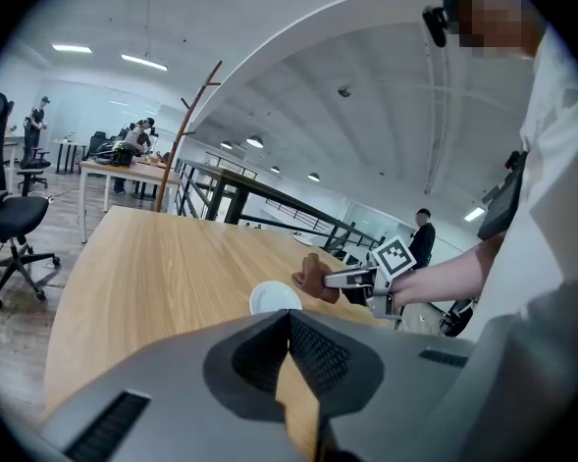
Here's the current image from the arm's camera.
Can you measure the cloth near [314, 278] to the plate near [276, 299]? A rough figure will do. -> 12 cm.
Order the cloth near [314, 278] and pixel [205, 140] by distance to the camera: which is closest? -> The cloth near [314, 278].
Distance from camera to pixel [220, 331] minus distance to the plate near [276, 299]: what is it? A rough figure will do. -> -27 cm.
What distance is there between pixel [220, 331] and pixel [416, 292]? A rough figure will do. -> 33 cm.
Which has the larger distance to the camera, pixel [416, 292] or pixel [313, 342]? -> Pixel [416, 292].
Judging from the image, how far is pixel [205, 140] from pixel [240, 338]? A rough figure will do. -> 722 cm.
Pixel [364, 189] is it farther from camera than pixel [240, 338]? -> Yes.
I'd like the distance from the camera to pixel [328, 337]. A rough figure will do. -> 6 cm.
